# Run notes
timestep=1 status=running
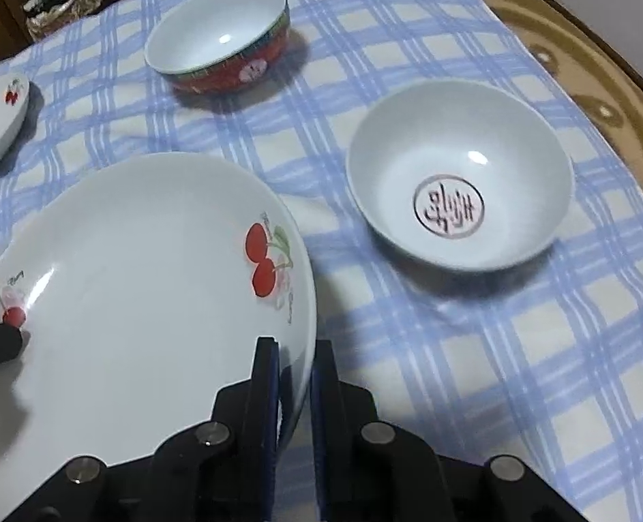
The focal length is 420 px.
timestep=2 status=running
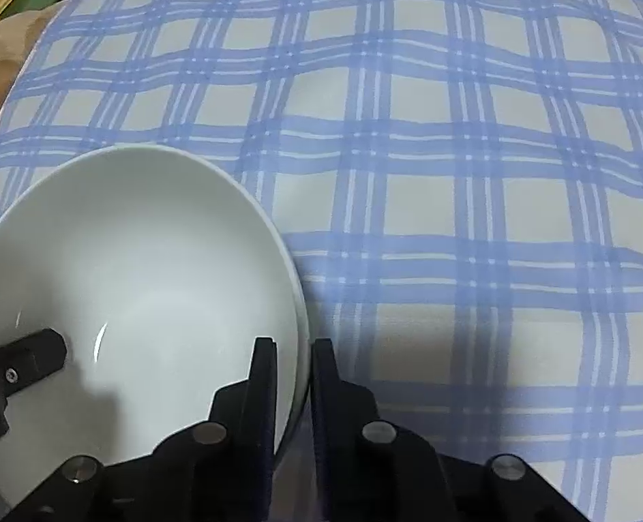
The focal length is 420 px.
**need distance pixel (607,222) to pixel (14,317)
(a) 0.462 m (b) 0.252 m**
b

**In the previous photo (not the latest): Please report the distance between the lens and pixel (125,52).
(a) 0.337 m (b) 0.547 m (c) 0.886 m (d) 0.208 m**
a

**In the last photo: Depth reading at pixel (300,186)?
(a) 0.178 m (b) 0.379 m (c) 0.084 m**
a

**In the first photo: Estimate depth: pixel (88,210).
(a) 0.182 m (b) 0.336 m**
a

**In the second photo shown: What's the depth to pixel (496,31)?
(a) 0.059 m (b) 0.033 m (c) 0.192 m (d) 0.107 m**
c

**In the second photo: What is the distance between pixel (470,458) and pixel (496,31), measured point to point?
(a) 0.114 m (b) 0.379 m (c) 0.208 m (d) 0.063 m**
c

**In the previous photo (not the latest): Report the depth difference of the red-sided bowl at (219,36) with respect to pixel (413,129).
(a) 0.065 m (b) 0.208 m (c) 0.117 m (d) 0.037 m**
a

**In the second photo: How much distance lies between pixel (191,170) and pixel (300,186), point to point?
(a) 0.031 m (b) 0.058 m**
b

